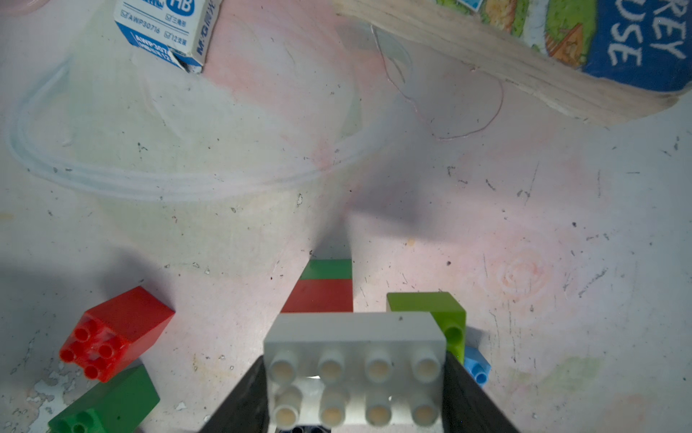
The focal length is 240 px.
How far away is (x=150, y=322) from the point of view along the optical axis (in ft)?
0.551

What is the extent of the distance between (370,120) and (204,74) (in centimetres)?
11.9

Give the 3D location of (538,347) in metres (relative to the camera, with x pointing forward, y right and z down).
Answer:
(0.195, 0.151, 0.092)

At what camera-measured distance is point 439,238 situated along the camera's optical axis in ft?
0.602

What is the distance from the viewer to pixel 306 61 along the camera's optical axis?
0.169m

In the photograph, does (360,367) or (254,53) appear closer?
(360,367)

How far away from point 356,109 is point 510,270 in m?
0.161

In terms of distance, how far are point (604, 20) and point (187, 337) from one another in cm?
32.6

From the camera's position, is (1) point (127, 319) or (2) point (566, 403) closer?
(1) point (127, 319)

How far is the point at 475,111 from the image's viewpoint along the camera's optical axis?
6.83 inches

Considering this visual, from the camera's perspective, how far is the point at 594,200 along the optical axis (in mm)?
182

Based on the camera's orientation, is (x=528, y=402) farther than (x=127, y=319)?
Yes

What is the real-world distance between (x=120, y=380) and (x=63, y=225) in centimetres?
11.4

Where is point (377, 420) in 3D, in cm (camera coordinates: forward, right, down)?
(8.2, 0.9, 6.2)

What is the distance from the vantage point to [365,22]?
0.546 ft

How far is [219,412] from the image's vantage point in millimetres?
67

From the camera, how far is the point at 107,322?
150 mm

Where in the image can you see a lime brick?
(430,307)

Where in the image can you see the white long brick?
(353, 329)
